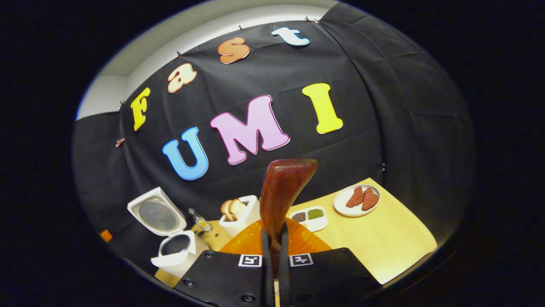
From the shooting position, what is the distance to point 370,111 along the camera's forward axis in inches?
24.09

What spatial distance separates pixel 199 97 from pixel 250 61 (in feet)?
1.24

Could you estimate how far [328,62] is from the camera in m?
0.55

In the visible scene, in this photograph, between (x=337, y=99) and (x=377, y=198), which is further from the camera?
(x=337, y=99)

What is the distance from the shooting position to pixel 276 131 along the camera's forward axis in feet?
2.20

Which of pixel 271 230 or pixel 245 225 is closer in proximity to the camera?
pixel 271 230

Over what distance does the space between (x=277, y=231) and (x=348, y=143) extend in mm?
718

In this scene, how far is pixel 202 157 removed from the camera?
0.72 metres

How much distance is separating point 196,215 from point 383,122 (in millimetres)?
1244

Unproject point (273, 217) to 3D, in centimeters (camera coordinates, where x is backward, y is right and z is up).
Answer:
(-9.0, 0.0, -5.0)

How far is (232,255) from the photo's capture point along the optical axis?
2.44 inches

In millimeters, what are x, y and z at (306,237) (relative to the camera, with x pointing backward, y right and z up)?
(-90, 27, -74)

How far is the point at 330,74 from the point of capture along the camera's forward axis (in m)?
0.57

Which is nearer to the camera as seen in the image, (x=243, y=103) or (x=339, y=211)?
(x=339, y=211)

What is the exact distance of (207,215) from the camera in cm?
80.3

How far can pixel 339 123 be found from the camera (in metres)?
0.64

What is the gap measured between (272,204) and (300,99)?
2.182 ft

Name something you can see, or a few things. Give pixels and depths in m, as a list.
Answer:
- wooden spoon (281, 192): 0.083 m
